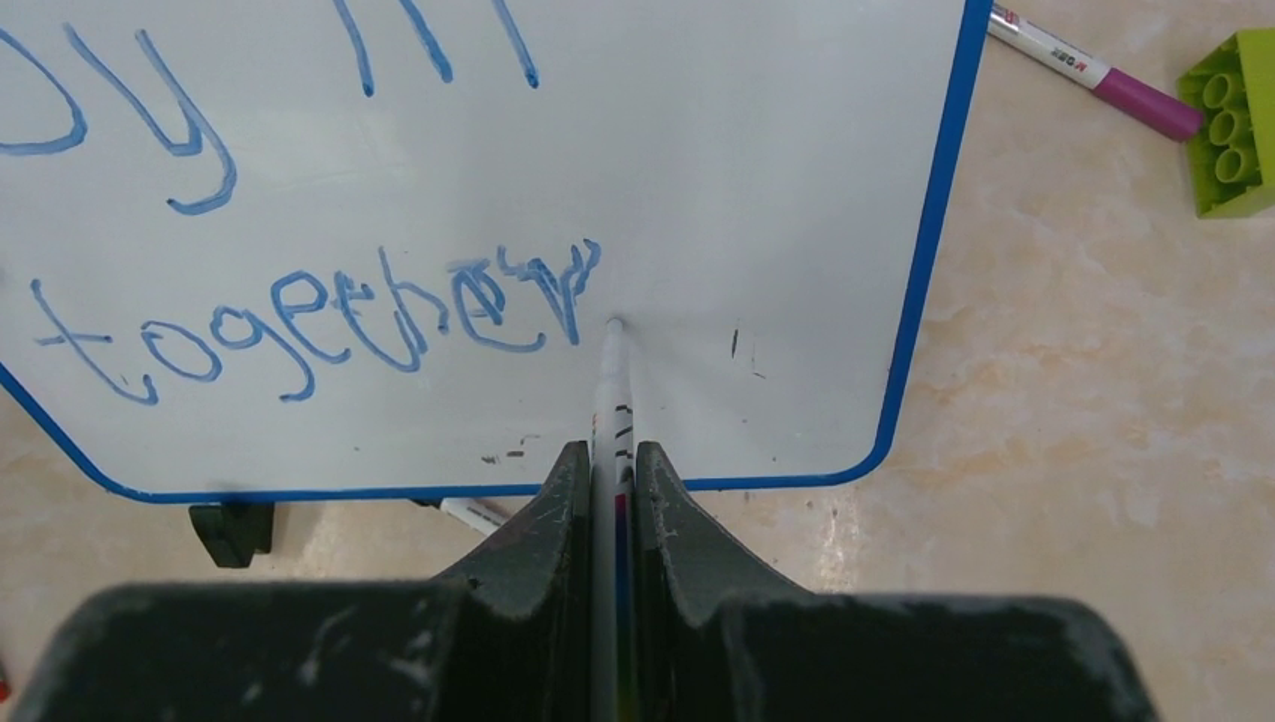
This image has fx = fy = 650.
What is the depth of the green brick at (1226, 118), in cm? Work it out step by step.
True span ≈ 6.7 cm
Endpoints: (1226, 42), (1226, 217)
Span in pixels = 217 − 42 = 175 px
Depth = focal length × true span ÷ span in pixels = 650 × 6.7 ÷ 175 = 24.9 cm
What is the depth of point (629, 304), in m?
0.18
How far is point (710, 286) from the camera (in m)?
0.18
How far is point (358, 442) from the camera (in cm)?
22.4
